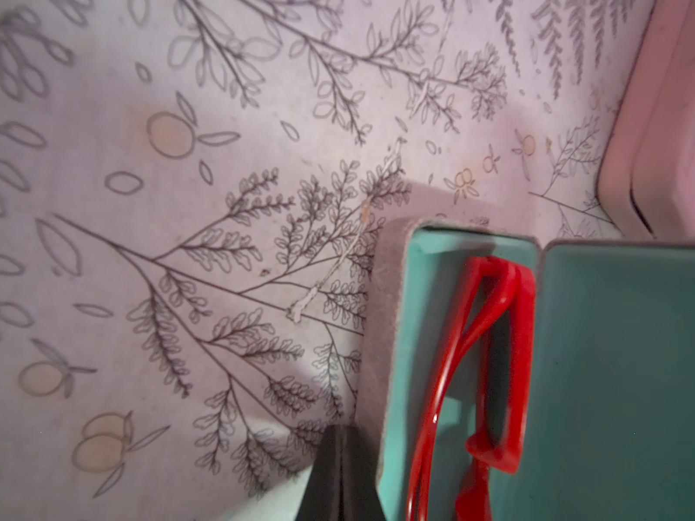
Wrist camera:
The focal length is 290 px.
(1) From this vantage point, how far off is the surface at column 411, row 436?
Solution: Estimated at 10.5 cm.
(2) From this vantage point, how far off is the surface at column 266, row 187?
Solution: Estimated at 7.7 cm.
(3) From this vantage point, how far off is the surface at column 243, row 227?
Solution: Estimated at 7.5 cm.
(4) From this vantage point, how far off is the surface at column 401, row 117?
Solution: Estimated at 9.4 cm.
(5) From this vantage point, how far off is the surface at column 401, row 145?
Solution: Estimated at 9.5 cm.
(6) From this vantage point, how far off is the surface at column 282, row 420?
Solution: Estimated at 8.7 cm.
